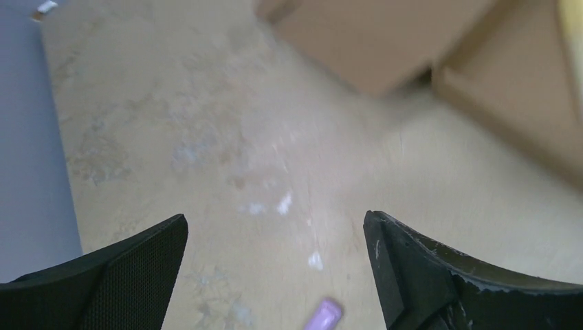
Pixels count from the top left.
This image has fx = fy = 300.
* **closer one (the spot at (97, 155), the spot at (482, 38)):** The spot at (482, 38).
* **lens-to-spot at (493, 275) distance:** 71 millimeters.
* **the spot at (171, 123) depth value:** 401 millimeters.
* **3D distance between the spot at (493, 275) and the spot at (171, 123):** 405 millimeters.
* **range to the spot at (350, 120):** 321 millimeters.
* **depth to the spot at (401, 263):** 102 millimeters.
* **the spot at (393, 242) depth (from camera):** 112 millimeters.
